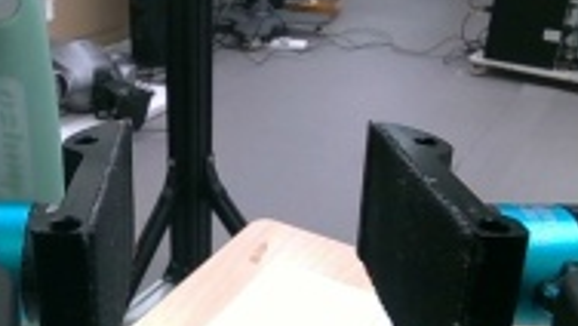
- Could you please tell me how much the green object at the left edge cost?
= I'm sorry, but its price can't be told from a photo.
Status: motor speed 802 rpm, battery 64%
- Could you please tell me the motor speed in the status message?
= 802 rpm
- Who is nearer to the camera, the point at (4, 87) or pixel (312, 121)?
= point at (4, 87)
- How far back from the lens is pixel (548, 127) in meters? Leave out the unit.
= 2.77
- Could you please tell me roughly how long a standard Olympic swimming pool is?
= 50 metres
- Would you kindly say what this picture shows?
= It shows two black gripper jaws held apart over the corner of a light wooden surface, with a grey floor and some cables behind.
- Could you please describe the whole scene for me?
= The view looks out between two black gripper jaws with bright blue parts at the sides, and a light wood surface lies below. A black upright post with angled braces stands behind it, and part of a green object is at the left. Farther back, a grey floor has cables and dark equipment on it.
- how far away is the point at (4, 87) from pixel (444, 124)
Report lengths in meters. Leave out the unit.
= 2.69
